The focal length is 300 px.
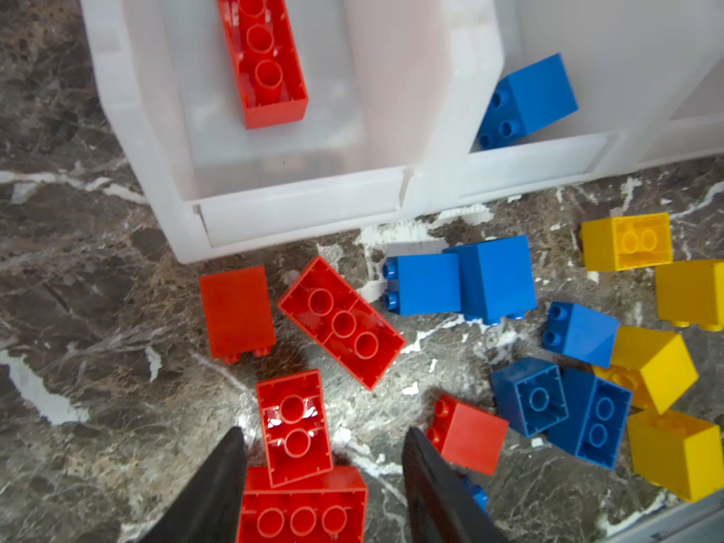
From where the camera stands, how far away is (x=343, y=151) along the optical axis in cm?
17.7

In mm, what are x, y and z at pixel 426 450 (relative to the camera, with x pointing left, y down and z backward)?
(-16, 44, -84)

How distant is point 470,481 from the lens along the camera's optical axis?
8.11 inches

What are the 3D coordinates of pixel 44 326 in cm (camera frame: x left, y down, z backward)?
(15.4, 2.5, -12.8)

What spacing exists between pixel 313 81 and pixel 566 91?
14.2cm

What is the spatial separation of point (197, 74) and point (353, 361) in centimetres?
16.4

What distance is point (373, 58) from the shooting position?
161mm

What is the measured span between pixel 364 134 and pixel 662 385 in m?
0.233

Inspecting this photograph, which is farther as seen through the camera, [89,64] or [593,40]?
[593,40]

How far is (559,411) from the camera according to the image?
204 mm

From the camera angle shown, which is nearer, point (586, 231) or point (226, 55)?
point (226, 55)

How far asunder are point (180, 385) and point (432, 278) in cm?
14.7

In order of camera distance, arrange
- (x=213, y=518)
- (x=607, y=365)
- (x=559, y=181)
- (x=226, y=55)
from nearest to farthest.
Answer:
(x=213, y=518) → (x=226, y=55) → (x=559, y=181) → (x=607, y=365)

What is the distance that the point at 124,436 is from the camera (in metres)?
0.140

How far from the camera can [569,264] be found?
23.5cm

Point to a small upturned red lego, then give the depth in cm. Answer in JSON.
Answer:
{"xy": [294, 428], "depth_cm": 14.9}

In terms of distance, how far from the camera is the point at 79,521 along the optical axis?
0.132 meters

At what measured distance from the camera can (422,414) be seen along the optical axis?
7.73 inches
